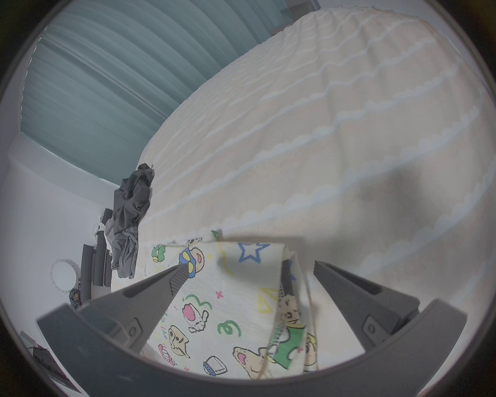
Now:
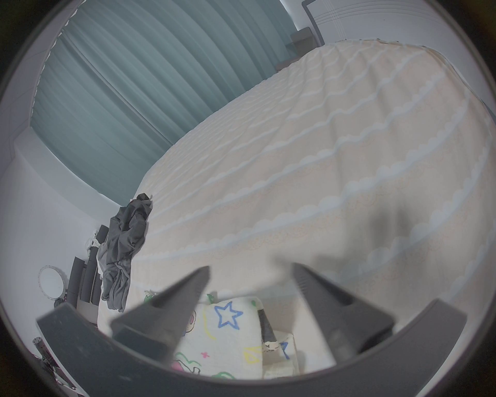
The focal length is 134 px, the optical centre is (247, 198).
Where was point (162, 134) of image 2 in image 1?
[158, 110]
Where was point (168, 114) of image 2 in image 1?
[160, 87]
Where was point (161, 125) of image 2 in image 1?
[155, 99]
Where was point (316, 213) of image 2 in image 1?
[309, 139]
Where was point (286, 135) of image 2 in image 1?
[280, 85]
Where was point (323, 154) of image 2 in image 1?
[315, 96]
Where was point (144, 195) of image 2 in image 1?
[145, 164]
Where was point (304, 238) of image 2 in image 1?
[299, 159]
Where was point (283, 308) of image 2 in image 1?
[284, 223]
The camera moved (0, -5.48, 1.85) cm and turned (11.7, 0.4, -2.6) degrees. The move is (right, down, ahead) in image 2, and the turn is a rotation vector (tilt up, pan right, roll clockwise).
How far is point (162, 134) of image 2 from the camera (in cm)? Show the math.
In image 1: (158, 110)
Lens distortion: too large to triangulate
Estimated depth ≈ 122.9 cm
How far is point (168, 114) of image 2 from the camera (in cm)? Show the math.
In image 1: (160, 87)
Lens distortion: too large to triangulate
Estimated depth ≈ 110.0 cm
